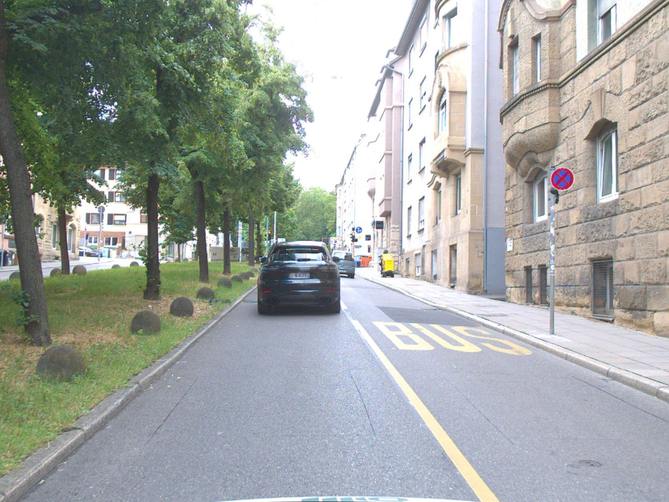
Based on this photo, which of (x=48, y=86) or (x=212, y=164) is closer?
(x=48, y=86)

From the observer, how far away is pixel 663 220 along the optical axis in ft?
40.4

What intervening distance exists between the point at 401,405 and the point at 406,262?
35780 mm

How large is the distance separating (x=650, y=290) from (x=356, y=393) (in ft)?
26.0

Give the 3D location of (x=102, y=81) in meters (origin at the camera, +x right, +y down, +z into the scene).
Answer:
(-4.17, -2.91, 12.06)

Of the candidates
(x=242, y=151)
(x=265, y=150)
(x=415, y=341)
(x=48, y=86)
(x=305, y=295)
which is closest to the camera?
(x=48, y=86)

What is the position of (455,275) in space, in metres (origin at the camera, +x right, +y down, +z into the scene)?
(5.30, 1.02, 29.75)

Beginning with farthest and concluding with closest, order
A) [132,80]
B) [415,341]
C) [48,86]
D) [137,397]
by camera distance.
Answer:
[132,80] > [415,341] > [48,86] > [137,397]

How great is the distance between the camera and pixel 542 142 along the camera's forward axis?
17.6m

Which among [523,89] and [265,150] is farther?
[265,150]

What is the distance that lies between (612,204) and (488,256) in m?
12.2

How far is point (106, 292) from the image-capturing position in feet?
52.6

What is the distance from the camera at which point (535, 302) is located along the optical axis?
19149 millimetres

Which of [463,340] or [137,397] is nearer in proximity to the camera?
[137,397]

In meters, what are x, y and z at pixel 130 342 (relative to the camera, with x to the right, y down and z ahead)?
(-2.96, 1.26, 9.76)

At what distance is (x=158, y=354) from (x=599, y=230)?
1033cm

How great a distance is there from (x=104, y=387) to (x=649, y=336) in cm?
944

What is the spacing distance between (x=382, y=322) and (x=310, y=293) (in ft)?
5.94

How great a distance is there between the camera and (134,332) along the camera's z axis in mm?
10654

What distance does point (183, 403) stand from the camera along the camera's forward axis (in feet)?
22.6

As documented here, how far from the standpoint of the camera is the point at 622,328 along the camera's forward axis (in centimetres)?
1315

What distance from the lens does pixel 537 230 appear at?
739 inches

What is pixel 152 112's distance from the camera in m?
12.7
